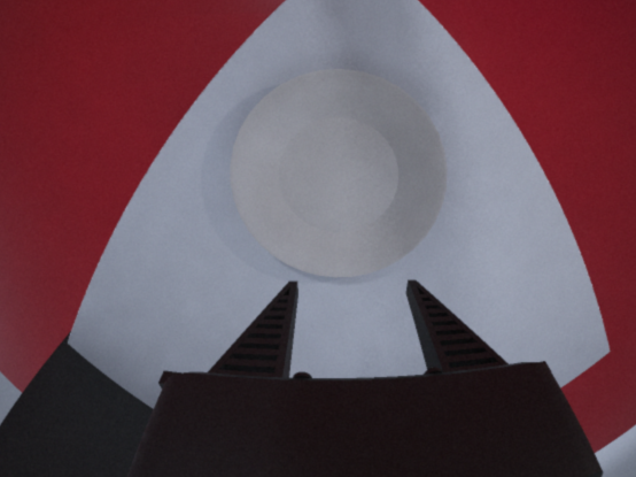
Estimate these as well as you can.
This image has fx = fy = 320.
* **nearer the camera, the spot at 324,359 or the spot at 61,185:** the spot at 324,359
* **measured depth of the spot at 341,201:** 0.312 m
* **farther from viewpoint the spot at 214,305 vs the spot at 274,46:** the spot at 214,305
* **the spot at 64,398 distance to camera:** 0.406 m
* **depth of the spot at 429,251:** 0.333 m
